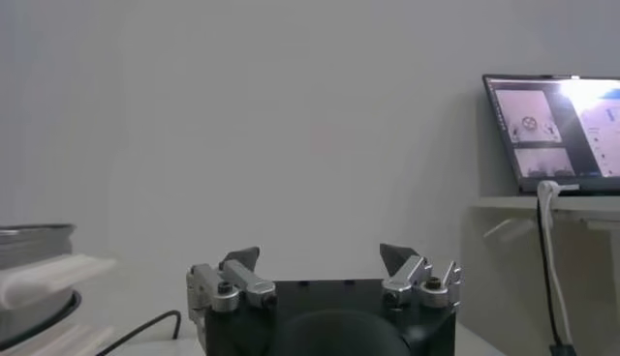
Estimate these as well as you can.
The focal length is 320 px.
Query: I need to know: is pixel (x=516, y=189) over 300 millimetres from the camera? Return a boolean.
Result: True
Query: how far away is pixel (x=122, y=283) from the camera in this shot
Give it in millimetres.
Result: 547 millimetres.
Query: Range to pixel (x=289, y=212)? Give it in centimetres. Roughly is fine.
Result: 59 centimetres.
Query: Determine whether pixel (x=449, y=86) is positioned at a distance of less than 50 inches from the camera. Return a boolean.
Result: True
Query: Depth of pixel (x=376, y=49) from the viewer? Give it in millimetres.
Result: 624 millimetres.
